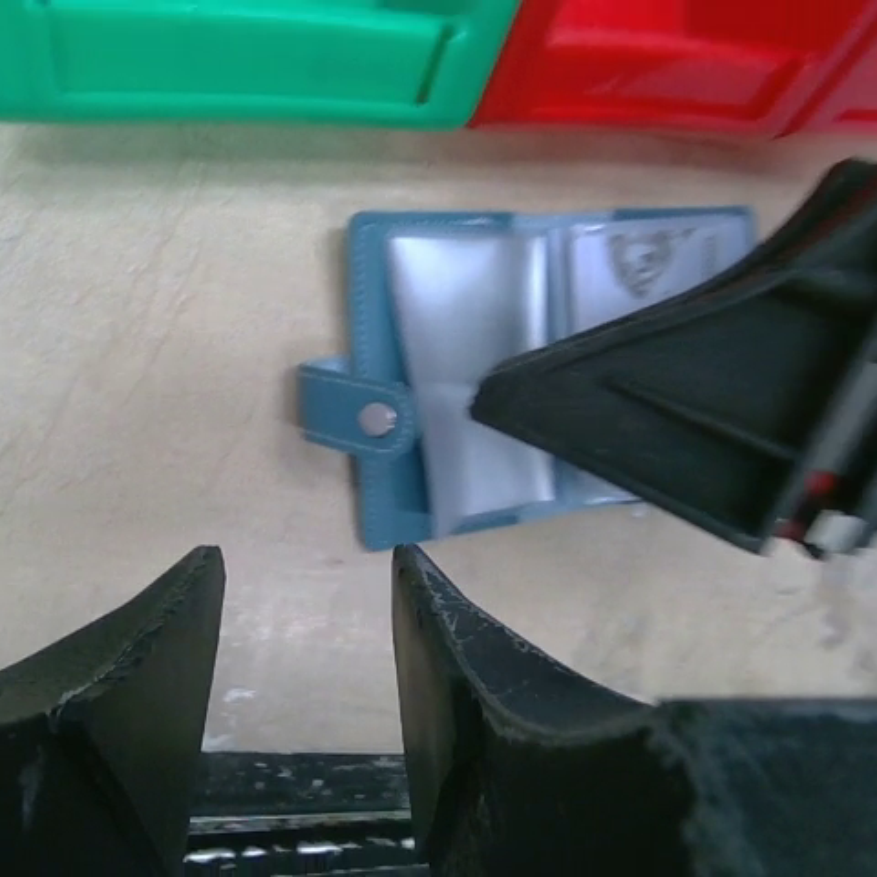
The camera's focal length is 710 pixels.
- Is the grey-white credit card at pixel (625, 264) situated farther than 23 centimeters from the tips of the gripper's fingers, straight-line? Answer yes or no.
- no
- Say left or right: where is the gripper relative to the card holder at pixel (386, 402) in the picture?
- left
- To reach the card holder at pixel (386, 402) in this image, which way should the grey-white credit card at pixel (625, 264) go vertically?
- down
